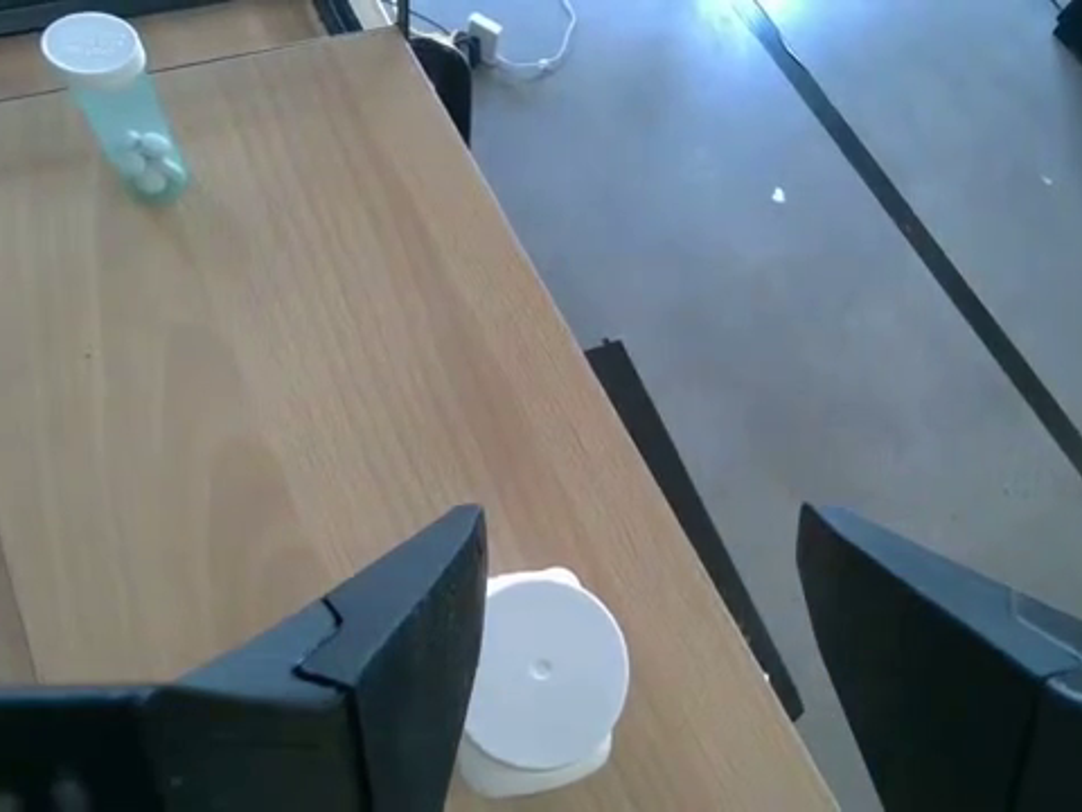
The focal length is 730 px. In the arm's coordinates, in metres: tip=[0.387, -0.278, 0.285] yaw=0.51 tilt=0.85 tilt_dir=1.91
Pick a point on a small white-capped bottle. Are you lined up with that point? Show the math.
Small white-capped bottle: pixel (91, 46)
Going straight down, the gripper lands at: (581, 613)
Offset right in the picture ≈ -0.150 m
Offset up in the picture ≈ 0.164 m
Picture right, in the arm's axes = (cos(yaw), sin(yaw)) = (cos(0.51), sin(0.51)) = (0.873, 0.488)
Picture up, in the arm's axes = (-sin(yaw), cos(yaw)) = (-0.488, 0.873)
Move = offset right × picture right + offset up × picture up = -0.150 × (0.873, 0.488) + 0.164 × (-0.488, 0.873) = (-0.211, 0.070) m
New position = tip + move = (0.387, -0.278) + (-0.211, 0.070) = (0.176, -0.208) m
Distance to move = √((-0.211)² + 0.070²) = 0.222 m
Lined up (within 0.02 m)? 0.222 ≥ 0.02, so no
